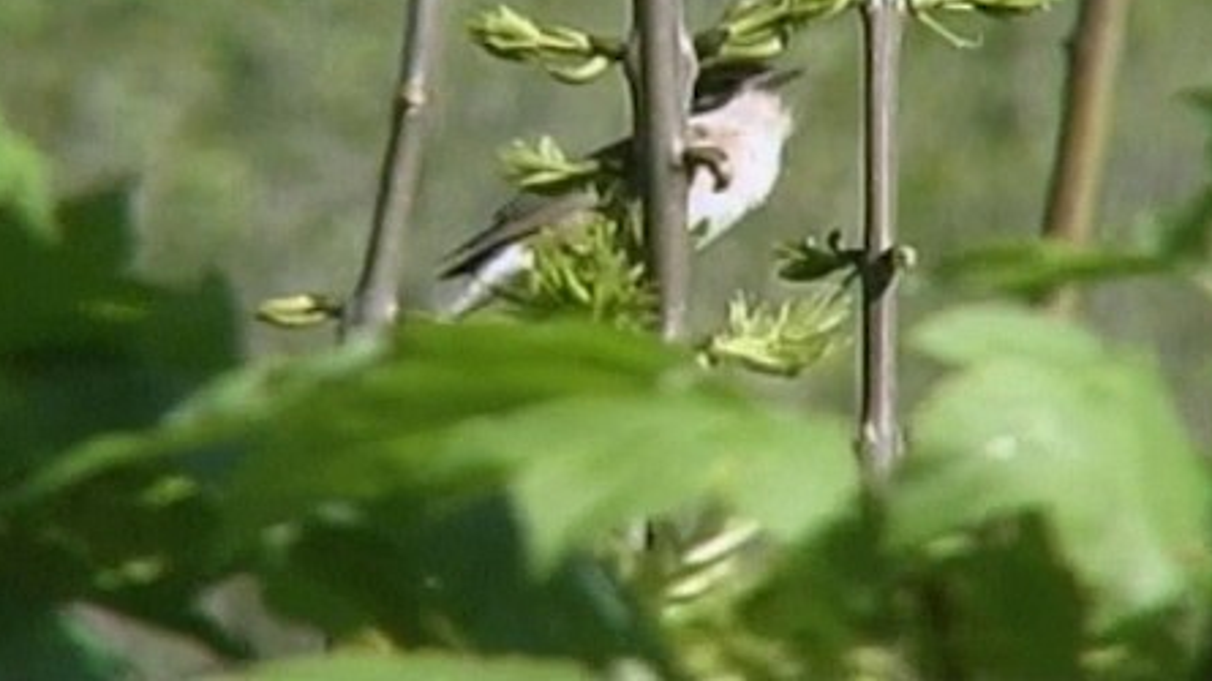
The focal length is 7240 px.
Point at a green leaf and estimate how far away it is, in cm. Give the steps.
Location: (543, 434)
Opposite edges: (270, 429), (842, 445)
Size in the image = √((842 - 270)² + (445 - 429)²) = 572 px
Actual size ≈ 14.9 cm
Distance from the camera = focal length × actual size / size in the image = 7240 × 14.9 / 572 = 188.6 cm
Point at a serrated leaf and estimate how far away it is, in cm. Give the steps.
Location: (663, 464)
Opposite edges: (445, 453), (853, 464)
Size in the image = √((853 - 445)² + (464 - 453)²) = 408 px
Actual size ≈ 10.6 cm
Distance from the camera = focal length × actual size / size in the image = 7240 × 10.6 / 408 = 188.1 cm
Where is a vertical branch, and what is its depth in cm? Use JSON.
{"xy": [878, 143], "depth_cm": 244.3}
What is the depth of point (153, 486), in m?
1.982
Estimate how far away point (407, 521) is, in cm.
196.7
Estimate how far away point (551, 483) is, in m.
1.870
